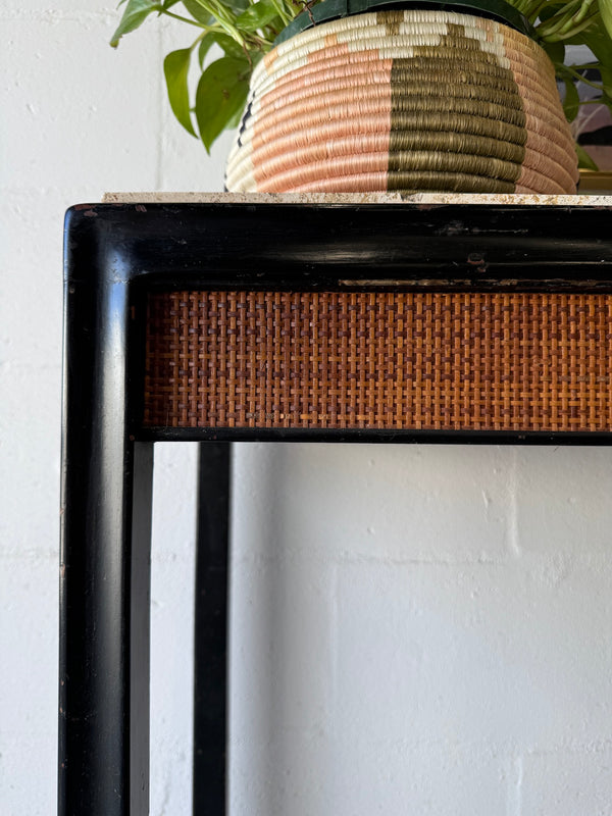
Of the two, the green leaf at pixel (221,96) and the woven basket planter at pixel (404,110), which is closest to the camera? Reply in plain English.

It's the woven basket planter.

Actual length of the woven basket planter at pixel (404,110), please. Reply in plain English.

Roughly 19.9 centimetres at its longest.

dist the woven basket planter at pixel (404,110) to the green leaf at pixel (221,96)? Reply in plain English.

I get 23.8 centimetres.

